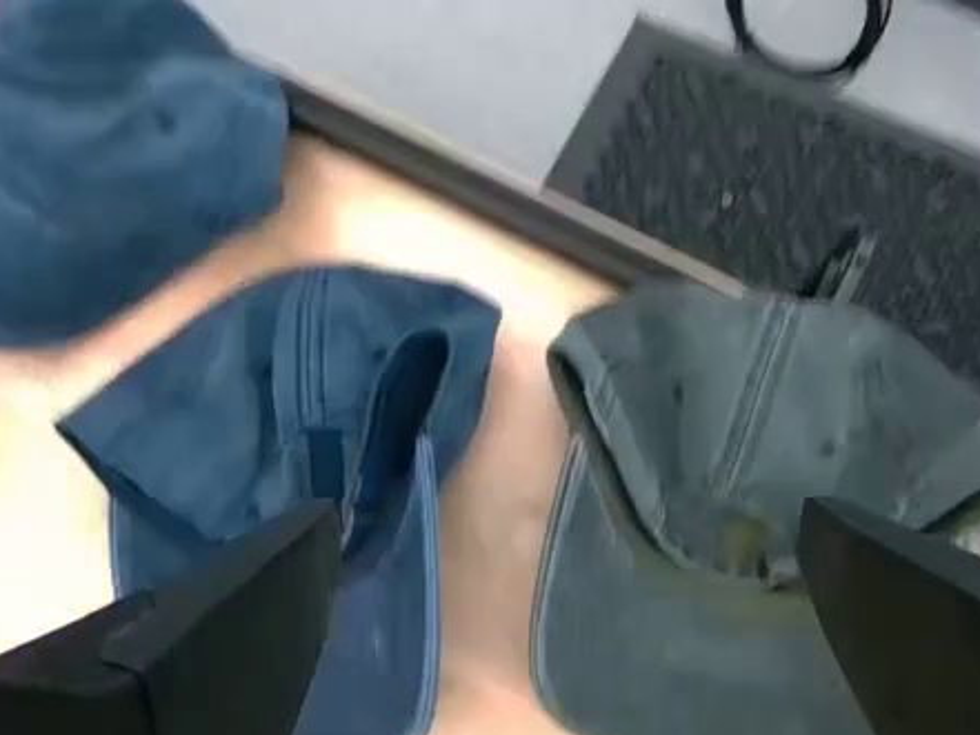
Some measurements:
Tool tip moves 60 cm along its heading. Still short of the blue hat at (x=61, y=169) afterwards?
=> Nope
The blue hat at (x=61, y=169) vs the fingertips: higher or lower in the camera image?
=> The blue hat at (x=61, y=169) is higher in the camera image.
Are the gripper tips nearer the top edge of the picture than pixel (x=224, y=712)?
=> Yep.
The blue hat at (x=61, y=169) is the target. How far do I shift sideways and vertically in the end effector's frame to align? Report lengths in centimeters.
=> It's 21.3 cm left and 4.2 cm up.
